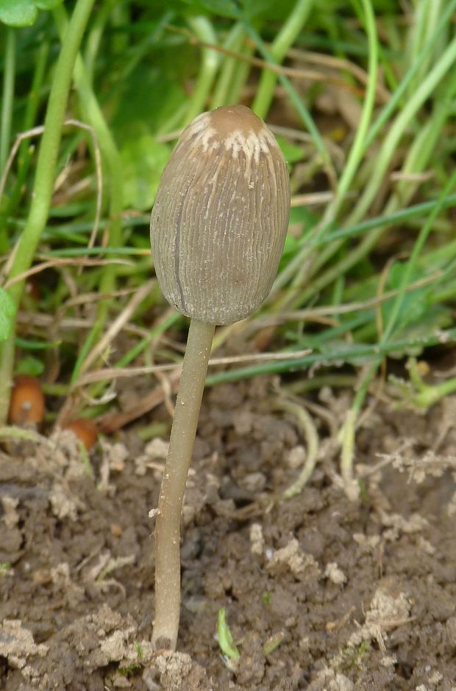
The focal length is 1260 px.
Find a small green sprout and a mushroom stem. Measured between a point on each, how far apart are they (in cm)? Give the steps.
Small green sprout: pixel (226, 637), depth: about 18.6 cm
Mushroom stem: pixel (179, 484), depth: about 17.5 cm
Offset in the image plane: about 2.5 cm
Depth offset = 18.6 - 17.5 = 1.1 cm
Distance = sqrt(offset in the image plane^2 + depth offset^2) = sqrt(2.5^2 + 1.1^2) = 2.7 cm
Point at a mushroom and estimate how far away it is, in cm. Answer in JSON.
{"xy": [209, 282], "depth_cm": 15.8}
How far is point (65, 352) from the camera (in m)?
0.235
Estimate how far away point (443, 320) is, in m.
0.243
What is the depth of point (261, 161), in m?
0.153
